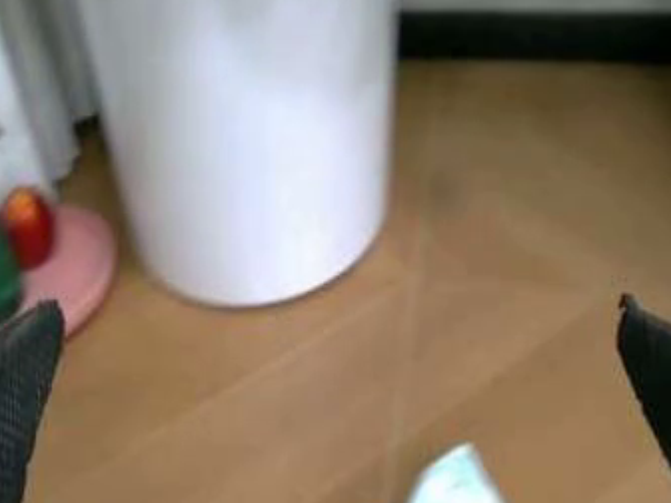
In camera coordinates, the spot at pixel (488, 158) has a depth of 92.2 cm.
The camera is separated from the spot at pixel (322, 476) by 60.7 cm.
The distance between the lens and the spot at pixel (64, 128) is 94.6 cm.
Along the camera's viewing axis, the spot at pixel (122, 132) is 70.4 cm out.
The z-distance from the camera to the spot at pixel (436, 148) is 94.5 cm.
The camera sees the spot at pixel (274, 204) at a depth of 69.1 cm.
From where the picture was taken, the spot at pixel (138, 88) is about 64.5 cm away.
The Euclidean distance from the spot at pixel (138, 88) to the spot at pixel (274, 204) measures 16.5 cm.
